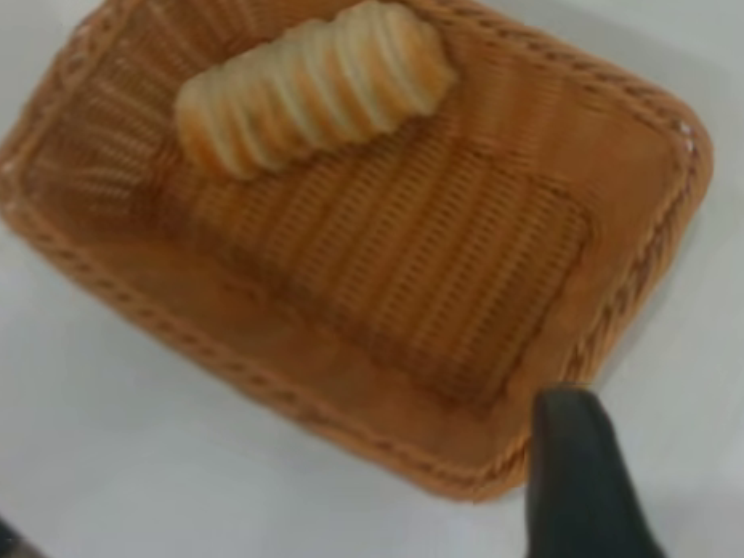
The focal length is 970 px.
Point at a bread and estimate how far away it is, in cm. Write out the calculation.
Pixel: (335, 84)
Opposite edges: (182, 141), (439, 41)
Apparent size = sqrt((439 - 182)**2 + (141 - 41)**2) = 276 px
True size ~ 14.0 cm
Distance = focal length * true size / apparent size = 970 * 14.0 / 276 = 49.2 cm
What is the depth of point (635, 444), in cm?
46.8
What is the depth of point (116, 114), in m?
0.505
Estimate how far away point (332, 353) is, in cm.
48.2
